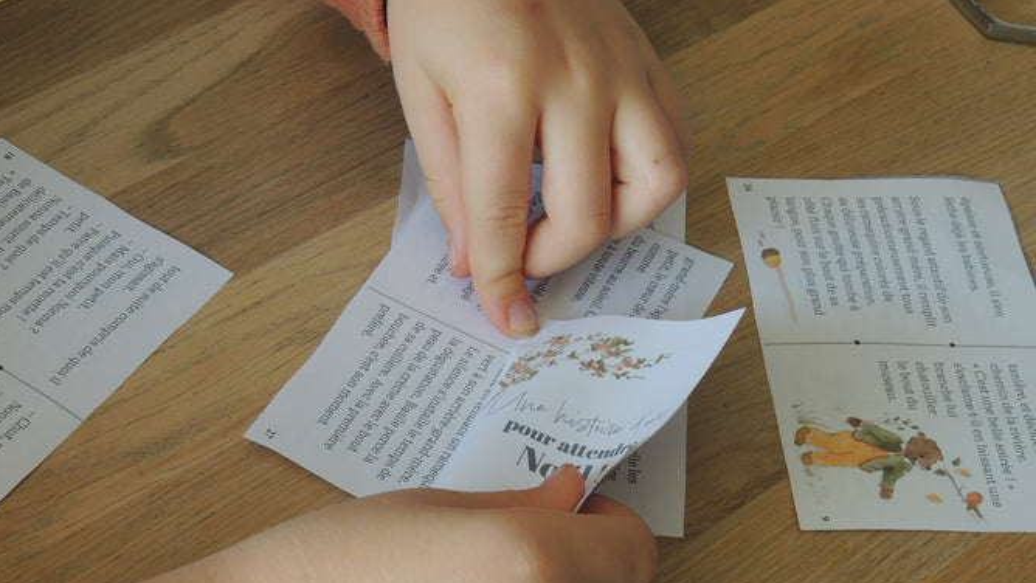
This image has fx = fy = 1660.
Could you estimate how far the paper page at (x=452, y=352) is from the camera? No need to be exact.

~48 cm

